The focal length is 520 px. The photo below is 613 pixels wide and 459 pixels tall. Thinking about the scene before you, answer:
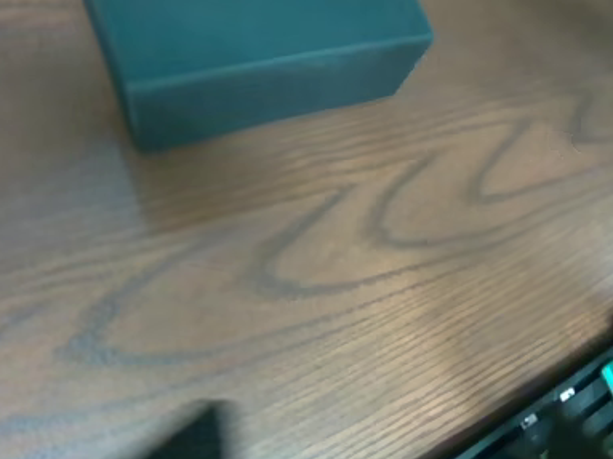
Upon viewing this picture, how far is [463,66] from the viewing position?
45.8 cm

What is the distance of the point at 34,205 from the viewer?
1.146 ft

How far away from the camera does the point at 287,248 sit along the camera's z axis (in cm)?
37.7

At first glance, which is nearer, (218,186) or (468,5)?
(218,186)

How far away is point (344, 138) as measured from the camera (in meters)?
0.412

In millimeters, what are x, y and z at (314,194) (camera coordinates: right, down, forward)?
(7, -26, 392)

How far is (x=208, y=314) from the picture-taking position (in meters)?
0.352

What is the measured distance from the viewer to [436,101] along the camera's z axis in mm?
441

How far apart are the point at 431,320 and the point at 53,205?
26.8 cm

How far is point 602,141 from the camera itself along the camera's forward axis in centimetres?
47.3

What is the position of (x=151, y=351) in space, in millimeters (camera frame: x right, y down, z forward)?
(-96, 76, 339)

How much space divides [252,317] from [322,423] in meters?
0.085

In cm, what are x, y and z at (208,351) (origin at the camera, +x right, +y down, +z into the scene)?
(-6.2, 7.9, 34.6)

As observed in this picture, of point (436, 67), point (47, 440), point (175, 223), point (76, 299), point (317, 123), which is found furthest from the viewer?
point (436, 67)

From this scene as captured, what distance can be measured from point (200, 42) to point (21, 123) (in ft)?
0.453

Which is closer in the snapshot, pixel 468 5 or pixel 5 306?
pixel 5 306

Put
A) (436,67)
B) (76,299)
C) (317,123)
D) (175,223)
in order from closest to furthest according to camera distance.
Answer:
(76,299) < (175,223) < (317,123) < (436,67)

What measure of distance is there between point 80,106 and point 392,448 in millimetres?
315

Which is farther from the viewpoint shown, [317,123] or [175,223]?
[317,123]

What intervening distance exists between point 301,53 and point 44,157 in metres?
0.179

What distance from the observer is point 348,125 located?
415 mm

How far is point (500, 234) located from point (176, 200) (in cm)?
25.4

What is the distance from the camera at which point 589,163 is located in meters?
0.462
